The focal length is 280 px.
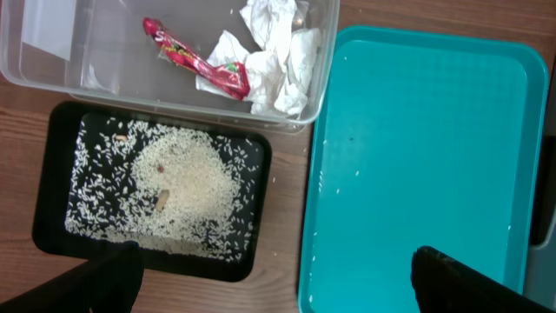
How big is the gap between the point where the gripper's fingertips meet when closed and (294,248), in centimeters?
30.4

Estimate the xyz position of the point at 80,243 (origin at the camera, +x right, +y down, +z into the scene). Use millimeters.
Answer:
(-265, 115, 373)

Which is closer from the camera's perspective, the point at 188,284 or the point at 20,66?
the point at 20,66

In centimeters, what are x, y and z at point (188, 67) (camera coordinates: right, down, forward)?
(-10.7, -10.7, 33.4)

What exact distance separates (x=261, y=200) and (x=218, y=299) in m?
0.15

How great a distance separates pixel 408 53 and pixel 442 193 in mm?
198

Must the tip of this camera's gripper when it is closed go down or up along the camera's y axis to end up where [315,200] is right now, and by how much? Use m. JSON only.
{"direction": "down", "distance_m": 0.024}

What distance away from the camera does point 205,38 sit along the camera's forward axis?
37.3cm

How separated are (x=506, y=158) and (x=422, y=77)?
0.534ft

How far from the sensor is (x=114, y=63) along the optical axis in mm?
373

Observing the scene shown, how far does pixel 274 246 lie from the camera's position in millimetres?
385

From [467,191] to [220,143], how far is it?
346mm

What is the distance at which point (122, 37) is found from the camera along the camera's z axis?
1.224 feet

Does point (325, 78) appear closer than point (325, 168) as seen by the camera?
Yes

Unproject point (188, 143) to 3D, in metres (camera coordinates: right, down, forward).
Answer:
(-0.121, -0.018, 0.375)

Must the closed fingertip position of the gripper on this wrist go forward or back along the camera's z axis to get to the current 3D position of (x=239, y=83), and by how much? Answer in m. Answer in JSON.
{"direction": "forward", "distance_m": 0.249}

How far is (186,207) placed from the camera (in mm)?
376

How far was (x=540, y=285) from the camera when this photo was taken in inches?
14.28

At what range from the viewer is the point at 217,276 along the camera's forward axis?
0.38 m

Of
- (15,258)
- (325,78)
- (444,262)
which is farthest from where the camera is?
(15,258)

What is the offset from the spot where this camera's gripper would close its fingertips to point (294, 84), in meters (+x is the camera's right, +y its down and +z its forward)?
(0.018, -0.117, 0.231)

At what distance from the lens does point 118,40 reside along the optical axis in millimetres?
373

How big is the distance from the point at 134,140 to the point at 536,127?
54.1 cm

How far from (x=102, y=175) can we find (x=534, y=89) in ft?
1.96

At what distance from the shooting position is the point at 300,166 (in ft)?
1.26

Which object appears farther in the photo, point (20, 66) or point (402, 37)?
point (402, 37)

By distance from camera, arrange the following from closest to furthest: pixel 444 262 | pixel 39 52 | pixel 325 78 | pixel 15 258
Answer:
pixel 444 262
pixel 325 78
pixel 39 52
pixel 15 258
